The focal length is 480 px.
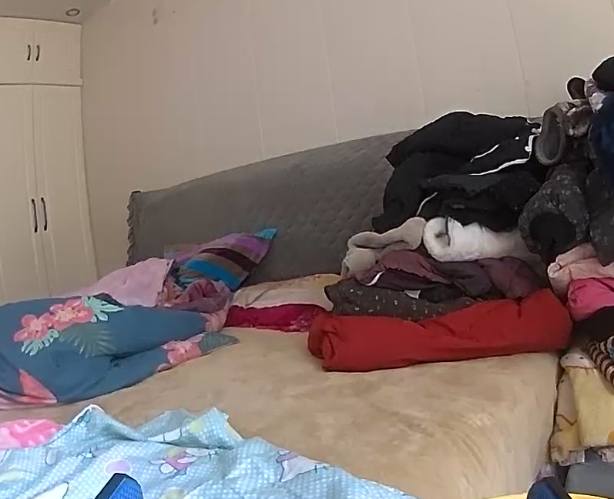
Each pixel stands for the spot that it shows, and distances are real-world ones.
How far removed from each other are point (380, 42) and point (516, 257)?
1261 millimetres

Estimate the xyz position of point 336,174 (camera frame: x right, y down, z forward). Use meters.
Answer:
(0.107, -0.286, 1.775)

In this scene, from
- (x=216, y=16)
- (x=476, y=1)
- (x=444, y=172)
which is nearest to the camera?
(x=444, y=172)

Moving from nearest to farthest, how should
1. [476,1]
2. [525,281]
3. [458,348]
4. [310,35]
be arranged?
[458,348]
[525,281]
[476,1]
[310,35]

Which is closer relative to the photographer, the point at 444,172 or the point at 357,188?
the point at 444,172

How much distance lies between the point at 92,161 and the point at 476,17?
2.600 metres

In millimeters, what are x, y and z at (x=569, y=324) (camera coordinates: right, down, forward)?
(526, 130, 837)

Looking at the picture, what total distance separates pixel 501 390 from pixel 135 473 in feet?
1.815

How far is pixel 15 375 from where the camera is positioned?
90.2cm

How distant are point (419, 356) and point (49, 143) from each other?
3.010 metres

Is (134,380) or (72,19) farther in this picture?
(72,19)

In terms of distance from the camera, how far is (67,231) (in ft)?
9.774

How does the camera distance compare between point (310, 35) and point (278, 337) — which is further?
point (310, 35)

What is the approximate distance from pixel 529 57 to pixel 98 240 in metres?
2.821

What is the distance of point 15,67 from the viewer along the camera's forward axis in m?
2.641

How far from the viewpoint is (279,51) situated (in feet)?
7.002

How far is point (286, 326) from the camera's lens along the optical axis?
139.2 cm

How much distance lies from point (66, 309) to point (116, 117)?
2168 millimetres

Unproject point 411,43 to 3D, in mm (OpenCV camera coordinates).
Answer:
(400, -858, 1772)

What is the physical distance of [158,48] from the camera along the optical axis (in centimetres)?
260.9

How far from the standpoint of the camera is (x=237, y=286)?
5.806 ft

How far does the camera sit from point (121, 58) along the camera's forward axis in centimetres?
282.1

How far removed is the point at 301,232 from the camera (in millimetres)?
1820
